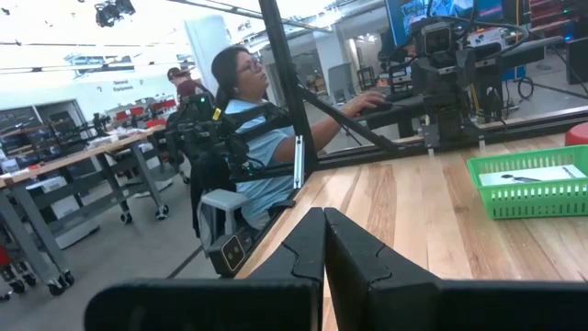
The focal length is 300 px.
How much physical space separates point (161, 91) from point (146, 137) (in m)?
1.857

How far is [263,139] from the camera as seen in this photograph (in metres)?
0.926

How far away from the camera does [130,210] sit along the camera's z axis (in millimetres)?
3813

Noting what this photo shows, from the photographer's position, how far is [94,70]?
4.250 meters

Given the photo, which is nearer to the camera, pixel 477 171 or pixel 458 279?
pixel 458 279

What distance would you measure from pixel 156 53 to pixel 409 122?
4473mm

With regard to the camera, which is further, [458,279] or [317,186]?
[317,186]

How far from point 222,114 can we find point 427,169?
60.1 centimetres

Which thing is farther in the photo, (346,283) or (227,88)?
(227,88)

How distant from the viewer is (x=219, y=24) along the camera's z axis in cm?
412.7

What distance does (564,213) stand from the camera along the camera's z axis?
0.375 meters

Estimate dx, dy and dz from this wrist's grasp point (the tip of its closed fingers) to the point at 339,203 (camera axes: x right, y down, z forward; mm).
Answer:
(78, 53, 482)

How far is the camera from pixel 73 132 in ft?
10.395

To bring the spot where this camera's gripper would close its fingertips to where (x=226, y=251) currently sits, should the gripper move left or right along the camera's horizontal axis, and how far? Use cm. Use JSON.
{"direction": "left", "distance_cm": 11.3}

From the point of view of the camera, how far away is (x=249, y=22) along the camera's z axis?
171.95 inches

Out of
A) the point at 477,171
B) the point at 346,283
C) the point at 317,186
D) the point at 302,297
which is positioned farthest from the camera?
the point at 317,186

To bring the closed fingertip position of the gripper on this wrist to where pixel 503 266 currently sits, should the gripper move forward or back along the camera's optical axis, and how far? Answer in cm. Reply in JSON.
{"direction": "forward", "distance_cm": 21.9}

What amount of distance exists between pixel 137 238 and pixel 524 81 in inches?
185.13

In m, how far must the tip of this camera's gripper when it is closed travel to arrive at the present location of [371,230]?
0.386

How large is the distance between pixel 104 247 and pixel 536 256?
3.400 m

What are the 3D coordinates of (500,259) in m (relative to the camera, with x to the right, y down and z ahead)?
(0.235, 0.106, 0.338)

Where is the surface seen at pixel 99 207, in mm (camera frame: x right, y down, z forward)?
(-2080, 426, 3163)

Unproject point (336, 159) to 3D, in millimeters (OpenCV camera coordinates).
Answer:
(116, -22, 823)

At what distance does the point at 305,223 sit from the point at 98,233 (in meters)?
3.972

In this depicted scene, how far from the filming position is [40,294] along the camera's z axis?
2.330 meters

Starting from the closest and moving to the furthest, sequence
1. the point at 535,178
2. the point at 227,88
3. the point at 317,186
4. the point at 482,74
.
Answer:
1. the point at 535,178
2. the point at 482,74
3. the point at 317,186
4. the point at 227,88

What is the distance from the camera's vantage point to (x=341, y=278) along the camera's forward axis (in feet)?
0.257
